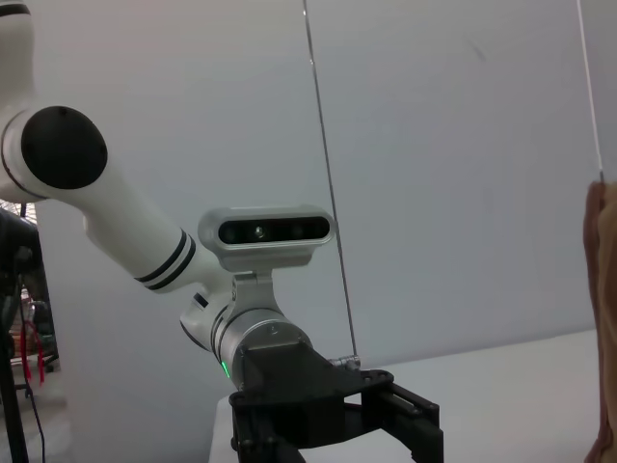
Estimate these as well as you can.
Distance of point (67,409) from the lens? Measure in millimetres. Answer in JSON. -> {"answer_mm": 787}
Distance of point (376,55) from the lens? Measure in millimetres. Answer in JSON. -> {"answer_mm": 824}
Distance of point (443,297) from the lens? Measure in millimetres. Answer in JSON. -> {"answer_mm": 862}
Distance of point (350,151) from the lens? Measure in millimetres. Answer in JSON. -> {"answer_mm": 829}
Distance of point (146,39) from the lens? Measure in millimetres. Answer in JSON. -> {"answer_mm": 779}
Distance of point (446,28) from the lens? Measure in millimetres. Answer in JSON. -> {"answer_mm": 836}
